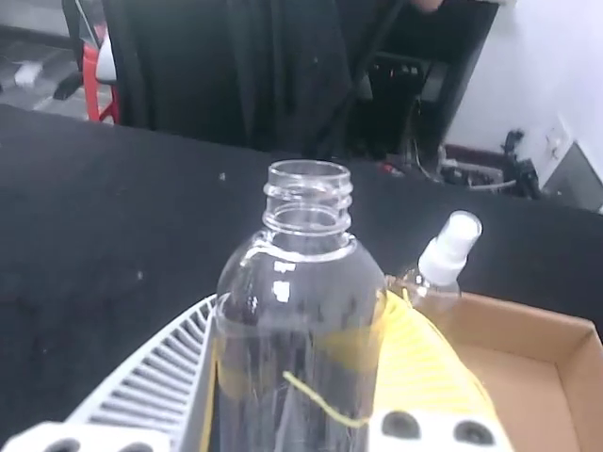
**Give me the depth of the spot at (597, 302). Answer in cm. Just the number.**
38.9

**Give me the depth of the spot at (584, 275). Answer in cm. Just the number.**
41.2

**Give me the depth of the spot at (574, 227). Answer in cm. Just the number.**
46.5

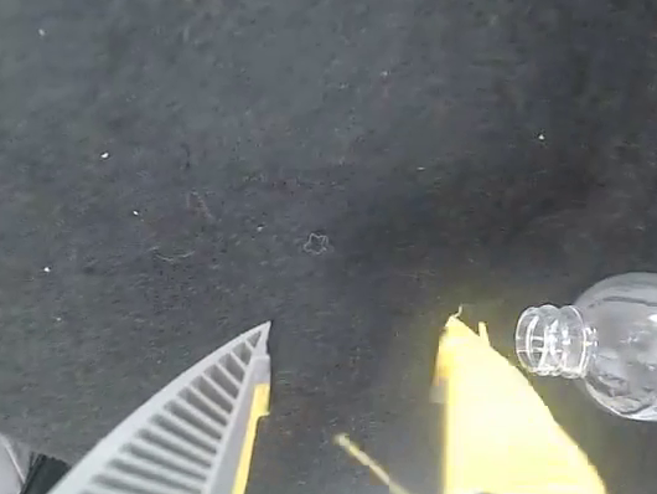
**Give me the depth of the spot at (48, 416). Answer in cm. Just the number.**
18.2

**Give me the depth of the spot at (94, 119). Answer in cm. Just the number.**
13.5

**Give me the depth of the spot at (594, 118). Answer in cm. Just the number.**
14.0

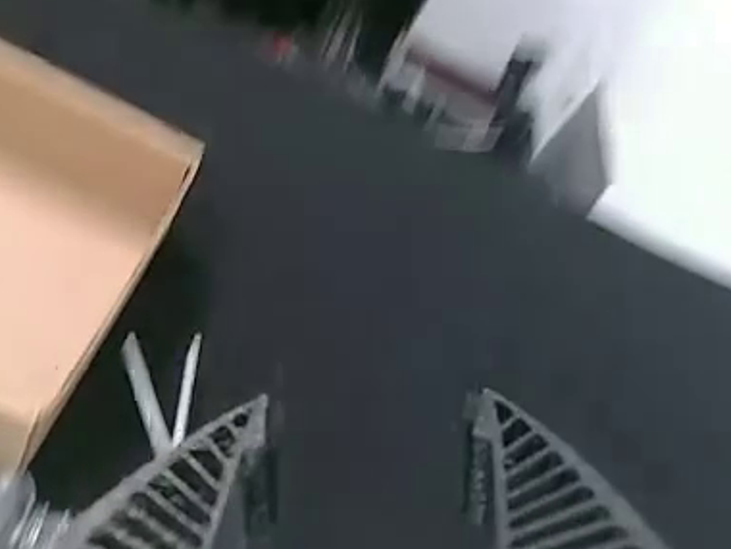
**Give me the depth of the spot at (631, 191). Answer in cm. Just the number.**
126.4

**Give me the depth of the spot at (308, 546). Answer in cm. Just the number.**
33.0

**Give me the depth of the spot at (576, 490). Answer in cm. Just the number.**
10.3

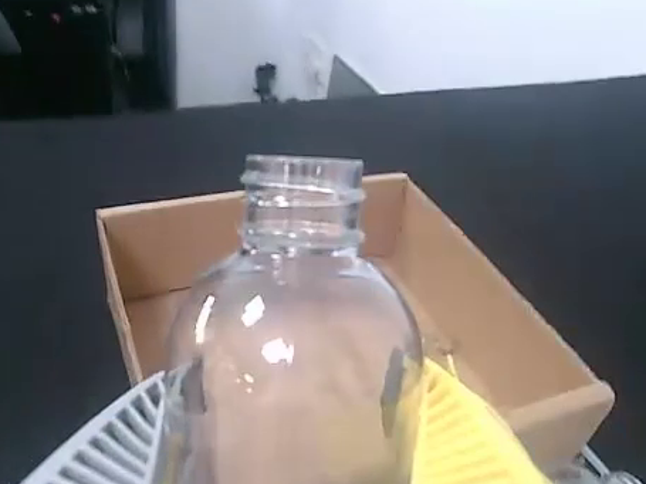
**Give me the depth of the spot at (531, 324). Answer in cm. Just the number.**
27.5

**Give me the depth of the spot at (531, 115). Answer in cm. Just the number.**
58.8

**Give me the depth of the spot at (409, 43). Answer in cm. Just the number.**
122.2

